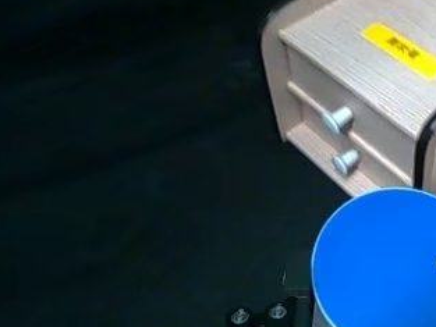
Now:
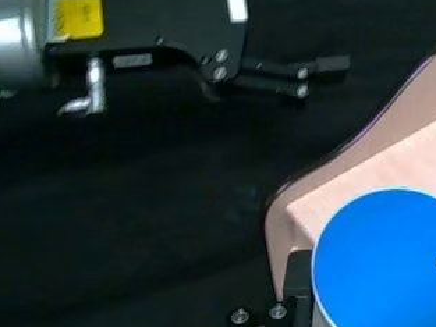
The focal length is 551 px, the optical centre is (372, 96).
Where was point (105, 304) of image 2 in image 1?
[124, 159]
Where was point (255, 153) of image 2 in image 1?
[246, 33]
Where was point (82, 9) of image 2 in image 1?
out of view
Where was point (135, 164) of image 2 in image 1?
[135, 53]
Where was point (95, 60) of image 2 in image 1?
out of view
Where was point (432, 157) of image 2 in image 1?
out of view
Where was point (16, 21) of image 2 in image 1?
out of view
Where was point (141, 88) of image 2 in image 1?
out of view
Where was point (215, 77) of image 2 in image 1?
out of view
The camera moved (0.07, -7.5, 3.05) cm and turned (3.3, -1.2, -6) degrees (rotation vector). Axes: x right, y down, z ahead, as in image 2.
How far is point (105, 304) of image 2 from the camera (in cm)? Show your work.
Same point in image 1: (124, 159)
Lens distortion: small
Corrected for the turn = (124, 159) rotated by (-3.3, 1.2, 6) degrees = (129, 165)
Disparity in y = 165 - 304 = -139 px
Pixels from centre = 165 - 96 = 69 px
Depth = (focal length · move down - pixels from centre · move ahead) / disparity = (551 · (-7.5) - 69 · 3.05) / (-139) = (-4132.5 - 210.45) / (-139) = -4342.95 / (-139) = 31.2 cm
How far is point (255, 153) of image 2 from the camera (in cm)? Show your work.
Same point in image 1: (246, 33)
Lens distortion: small
Corrected for the turn = (246, 33) rotated by (-3.3, 1.2, 6) degrees = (264, 53)
Disparity in y = 53 - 153 = -100 px
Pixels from centre = 53 - 96 = -43 px
Depth = (focal length · move down - pixels from centre · move ahead) / disparity = (551 · (-7.5) - (-43) · 3.05) / (-100) = (-4132.5 - (-131.15)) / (-100) = -4001.35 / (-100) = 40.0 cm
